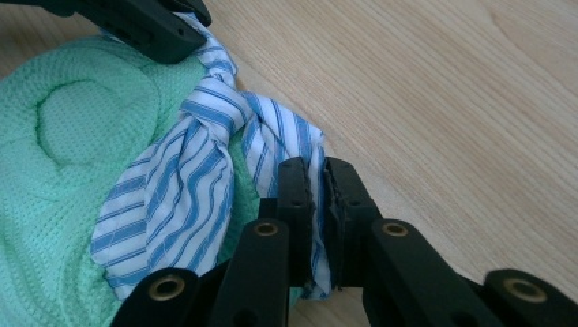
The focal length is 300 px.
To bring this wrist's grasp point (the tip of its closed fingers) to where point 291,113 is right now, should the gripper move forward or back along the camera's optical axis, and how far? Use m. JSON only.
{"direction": "back", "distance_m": 0.017}

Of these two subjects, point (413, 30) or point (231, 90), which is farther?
point (413, 30)

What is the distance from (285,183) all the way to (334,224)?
0.055ft

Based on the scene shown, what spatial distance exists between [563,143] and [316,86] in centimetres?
9.9

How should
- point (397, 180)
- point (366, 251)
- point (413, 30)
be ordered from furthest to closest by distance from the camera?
point (413, 30), point (397, 180), point (366, 251)

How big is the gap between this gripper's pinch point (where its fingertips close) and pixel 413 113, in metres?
0.05

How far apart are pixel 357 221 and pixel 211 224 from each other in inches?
1.56

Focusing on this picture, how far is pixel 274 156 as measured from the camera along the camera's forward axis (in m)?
0.10

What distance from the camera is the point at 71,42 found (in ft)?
0.37

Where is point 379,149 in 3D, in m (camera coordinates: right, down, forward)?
(0.037, -0.006, 0.119)

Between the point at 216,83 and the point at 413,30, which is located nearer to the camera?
the point at 216,83

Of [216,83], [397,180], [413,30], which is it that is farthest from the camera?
[413,30]

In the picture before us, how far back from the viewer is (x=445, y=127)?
12.0 cm

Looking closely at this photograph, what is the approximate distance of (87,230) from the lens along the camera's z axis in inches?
3.47

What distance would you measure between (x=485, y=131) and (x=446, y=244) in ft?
0.16

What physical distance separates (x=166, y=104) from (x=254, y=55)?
0.05m

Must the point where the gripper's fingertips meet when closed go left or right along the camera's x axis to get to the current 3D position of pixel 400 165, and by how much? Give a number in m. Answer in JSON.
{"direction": "right", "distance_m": 0.035}

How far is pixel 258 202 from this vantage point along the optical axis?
0.09 meters

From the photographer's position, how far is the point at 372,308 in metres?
0.07

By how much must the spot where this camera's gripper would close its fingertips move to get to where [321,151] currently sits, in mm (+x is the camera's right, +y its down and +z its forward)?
(1, -10, -21)

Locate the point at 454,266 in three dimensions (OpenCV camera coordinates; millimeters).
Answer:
(58, 36, 103)

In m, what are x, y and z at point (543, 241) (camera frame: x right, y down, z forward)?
(0.090, 0.028, 0.104)

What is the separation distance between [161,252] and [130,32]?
0.09m

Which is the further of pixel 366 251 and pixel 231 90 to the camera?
pixel 231 90

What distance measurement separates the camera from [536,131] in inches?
4.58

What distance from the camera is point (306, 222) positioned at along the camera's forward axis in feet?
0.24

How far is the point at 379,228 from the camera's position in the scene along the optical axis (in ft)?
0.22
